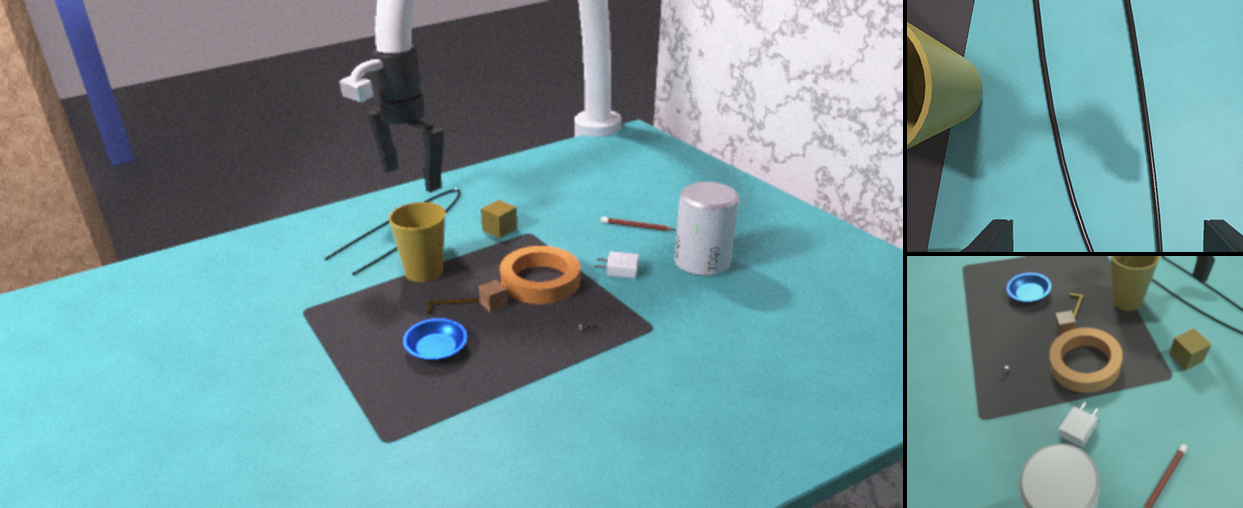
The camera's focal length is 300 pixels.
(1) Give me the depth of the cup at (907, 86). Use millimeters. No need to be exact. Format: JSON
Solution: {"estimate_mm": 231}
(2) What's the depth of point (1131, 173) in this frame (millimeters)? No need to be exact. Format: JSON
Solution: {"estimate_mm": 236}
(3) Find the distance between point (1170, 192) and the camera. Use millimeters. No need to be exact. Format: JSON
Solution: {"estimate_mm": 235}
(4) How far is point (924, 20) from me, looking through this camera (millimeters)? No need to be exact. Format: JSON
Solution: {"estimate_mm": 235}
(5) In the actual world, the cup at (907, 86) is how far from point (1168, 183) (millimeters)? No need to be exact. Format: JSON
Solution: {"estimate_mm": 211}
(6) Does point (966, 51) lie beyond 170 mm of the camera? Format: JSON
Solution: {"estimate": true}
